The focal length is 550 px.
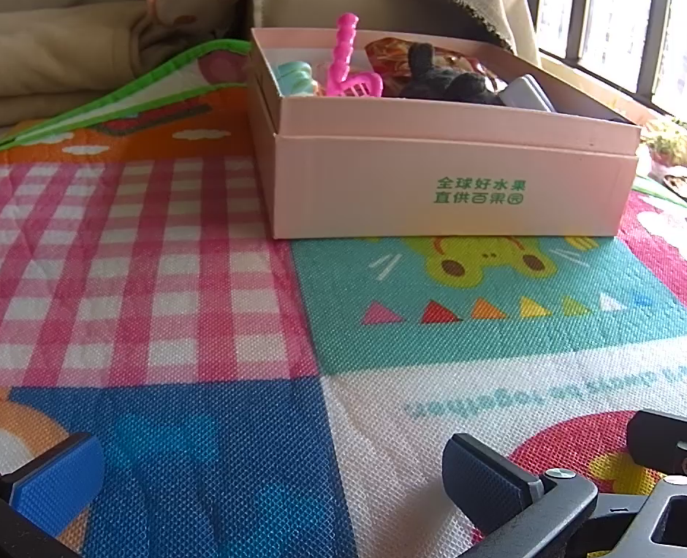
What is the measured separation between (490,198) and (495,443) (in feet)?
0.442

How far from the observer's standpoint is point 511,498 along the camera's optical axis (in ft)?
0.323

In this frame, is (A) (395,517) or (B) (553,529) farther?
(A) (395,517)

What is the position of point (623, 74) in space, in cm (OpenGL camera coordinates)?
(157.0, 112.2, -257.9)

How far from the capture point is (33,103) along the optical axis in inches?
22.11

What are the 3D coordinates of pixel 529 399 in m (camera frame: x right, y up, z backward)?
(0.067, -0.041, -0.182)

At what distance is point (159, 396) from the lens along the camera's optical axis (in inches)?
6.66

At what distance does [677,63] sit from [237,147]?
106.83 inches

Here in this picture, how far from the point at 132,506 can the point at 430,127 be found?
7.53 inches

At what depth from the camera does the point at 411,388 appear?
7.21 inches

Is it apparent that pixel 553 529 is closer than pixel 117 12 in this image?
Yes

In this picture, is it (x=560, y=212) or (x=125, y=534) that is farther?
(x=560, y=212)

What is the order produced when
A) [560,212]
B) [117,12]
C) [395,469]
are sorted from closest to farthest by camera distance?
[395,469] < [560,212] < [117,12]

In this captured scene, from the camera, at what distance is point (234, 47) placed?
420mm

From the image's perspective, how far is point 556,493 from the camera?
3.39 inches

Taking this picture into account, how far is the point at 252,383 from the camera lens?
178 millimetres

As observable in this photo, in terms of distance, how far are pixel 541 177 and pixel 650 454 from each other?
0.155 m

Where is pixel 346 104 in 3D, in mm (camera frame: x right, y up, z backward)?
(3, 73, -222)

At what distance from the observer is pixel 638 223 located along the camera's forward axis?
1.040 ft

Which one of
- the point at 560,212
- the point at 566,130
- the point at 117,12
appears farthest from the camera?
the point at 117,12

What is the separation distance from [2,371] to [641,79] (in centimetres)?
302.3

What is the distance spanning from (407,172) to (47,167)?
0.224m

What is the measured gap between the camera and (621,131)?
258 millimetres
